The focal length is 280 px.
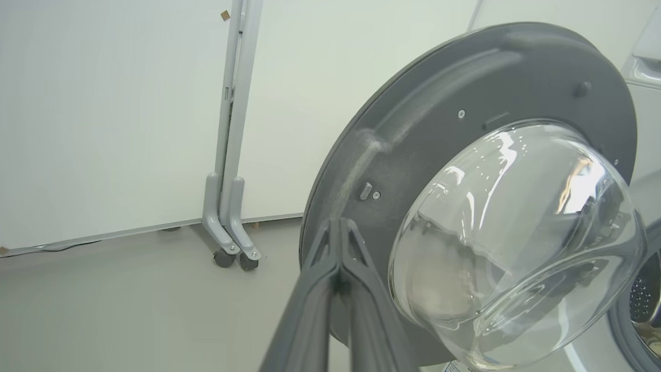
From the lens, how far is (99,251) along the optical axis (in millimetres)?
830

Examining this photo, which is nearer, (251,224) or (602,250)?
(602,250)

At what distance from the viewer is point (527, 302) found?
24.7 cm

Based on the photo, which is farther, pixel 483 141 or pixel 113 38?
pixel 113 38

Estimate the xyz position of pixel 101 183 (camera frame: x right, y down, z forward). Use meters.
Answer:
(-0.627, -0.005, 0.766)

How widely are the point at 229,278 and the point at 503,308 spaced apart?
779 millimetres

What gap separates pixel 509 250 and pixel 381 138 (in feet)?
0.486

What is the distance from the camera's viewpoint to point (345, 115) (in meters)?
1.001

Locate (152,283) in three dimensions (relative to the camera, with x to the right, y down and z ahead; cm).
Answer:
(-48.8, 26.8, 77.0)

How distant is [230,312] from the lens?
0.736 metres

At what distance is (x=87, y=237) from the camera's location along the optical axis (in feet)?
2.676

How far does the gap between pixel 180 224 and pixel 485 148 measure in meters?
0.940

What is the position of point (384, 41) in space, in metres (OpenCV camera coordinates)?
(0.183, -0.487, 0.936)

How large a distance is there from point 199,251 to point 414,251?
2.799 ft

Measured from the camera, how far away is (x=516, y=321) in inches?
9.88

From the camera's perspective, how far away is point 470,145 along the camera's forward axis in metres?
0.252

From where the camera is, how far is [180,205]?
89.8 centimetres

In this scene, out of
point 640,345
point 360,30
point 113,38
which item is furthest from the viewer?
point 360,30

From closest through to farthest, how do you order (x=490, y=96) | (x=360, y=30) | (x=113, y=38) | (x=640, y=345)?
(x=490, y=96) < (x=640, y=345) < (x=113, y=38) < (x=360, y=30)

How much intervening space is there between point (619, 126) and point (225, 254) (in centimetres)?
91.9

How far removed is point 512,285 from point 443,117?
159 mm

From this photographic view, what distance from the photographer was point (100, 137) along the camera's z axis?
0.702 meters

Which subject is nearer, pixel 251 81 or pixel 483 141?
pixel 483 141
